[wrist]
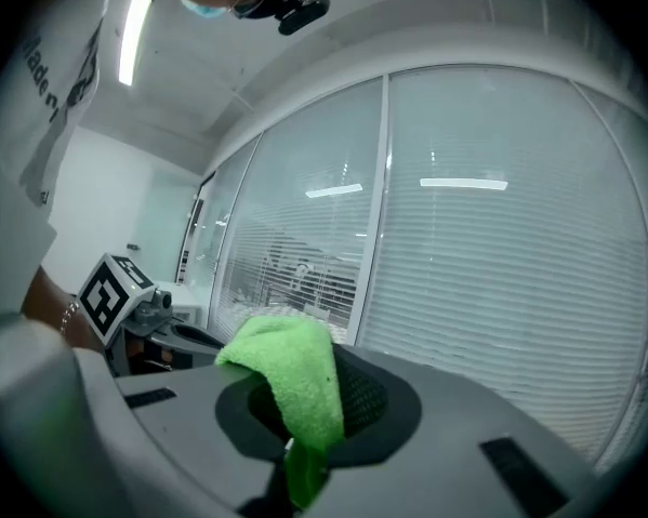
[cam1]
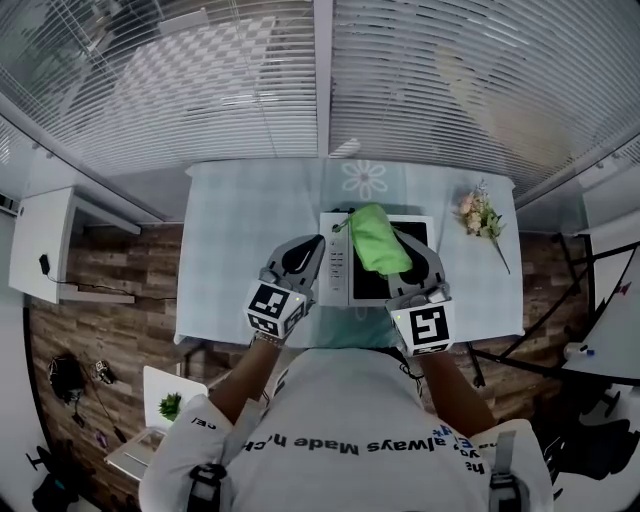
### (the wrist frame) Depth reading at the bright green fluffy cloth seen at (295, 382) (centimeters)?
5.7

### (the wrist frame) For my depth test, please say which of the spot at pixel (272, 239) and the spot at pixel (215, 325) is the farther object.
spot at pixel (215, 325)

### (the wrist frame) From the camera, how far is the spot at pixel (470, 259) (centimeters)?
33.5

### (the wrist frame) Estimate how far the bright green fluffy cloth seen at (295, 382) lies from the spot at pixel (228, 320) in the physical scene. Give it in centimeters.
109.5

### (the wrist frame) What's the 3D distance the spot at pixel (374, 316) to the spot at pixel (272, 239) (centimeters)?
58.9

